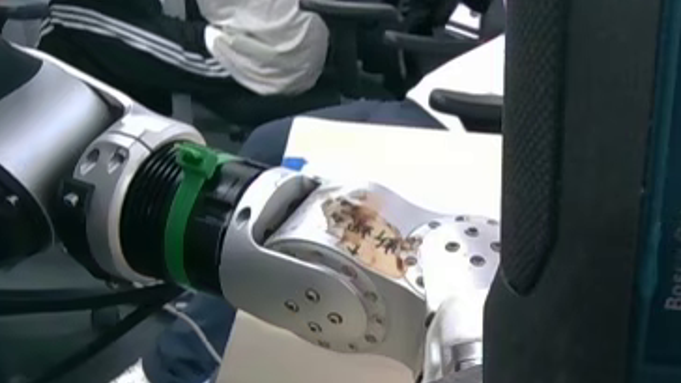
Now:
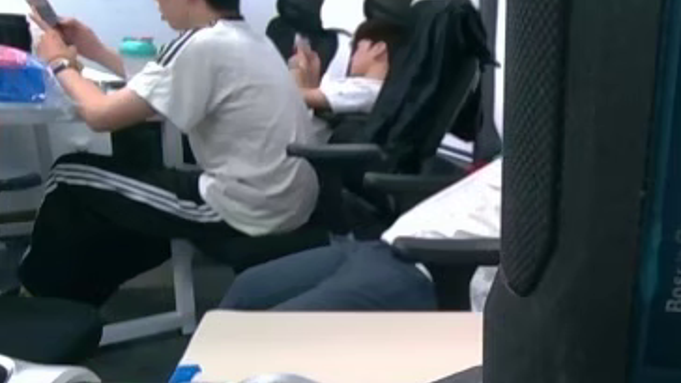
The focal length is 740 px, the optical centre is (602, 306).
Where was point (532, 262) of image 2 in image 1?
on the gripper
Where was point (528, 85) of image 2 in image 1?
on the gripper
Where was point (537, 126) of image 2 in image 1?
on the gripper
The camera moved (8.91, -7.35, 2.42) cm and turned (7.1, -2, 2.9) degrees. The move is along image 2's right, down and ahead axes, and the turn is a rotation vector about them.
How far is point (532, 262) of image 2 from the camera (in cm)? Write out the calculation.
Match in image 1: it moves with the camera, so can't triangulate
Depth by eye ≈ 6.3 cm
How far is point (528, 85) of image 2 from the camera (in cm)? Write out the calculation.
Match in image 1: it moves with the camera, so can't triangulate
Depth by eye ≈ 6.0 cm
